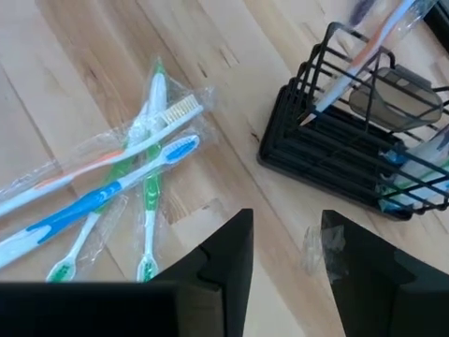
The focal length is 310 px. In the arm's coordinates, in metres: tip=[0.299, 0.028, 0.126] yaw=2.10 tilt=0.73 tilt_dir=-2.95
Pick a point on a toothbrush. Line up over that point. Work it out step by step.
Toothbrush: pixel (31, 238)
Where the gripper would land: (222, 248)
Error right in the picture ~ -0.127 m
Error up in the picture ~ 0.003 m
Picture right, in the arm's axes = (cos(yaw), sin(yaw)) = (cos(2.10), sin(2.10)) = (-0.505, 0.863)
Picture up, in the arm's axes = (-sin(yaw), cos(yaw)) = (-0.863, -0.505)
Move = error right * picture right + error up * picture up = -0.127 * (-0.505, 0.863) + 0.003 * (-0.863, -0.505) = (0.062, -0.111) m
New position = tip + move = (0.299, 0.028) + (0.062, -0.111) = (0.361, -0.083) m
Length of the move = sqrt(0.062**2 + (-0.111)**2) = 0.127 m
Lined up before moving (within 0.02 m)? 0.127 >= 0.02, so no
